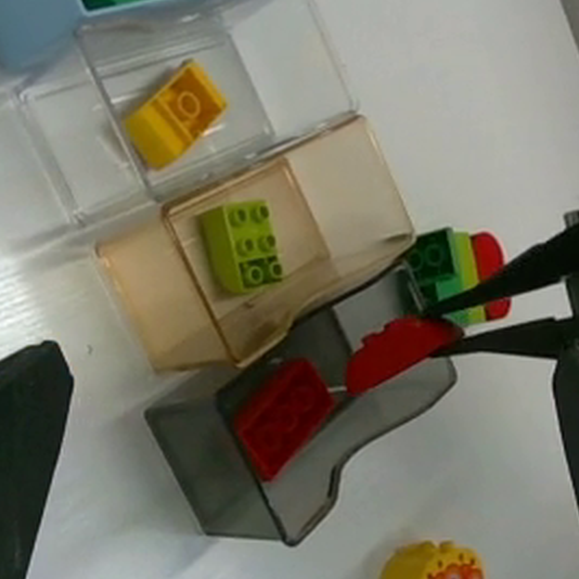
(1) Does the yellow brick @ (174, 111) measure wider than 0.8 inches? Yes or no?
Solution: Yes.
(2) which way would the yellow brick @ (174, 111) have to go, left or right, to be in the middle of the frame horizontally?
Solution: Right.
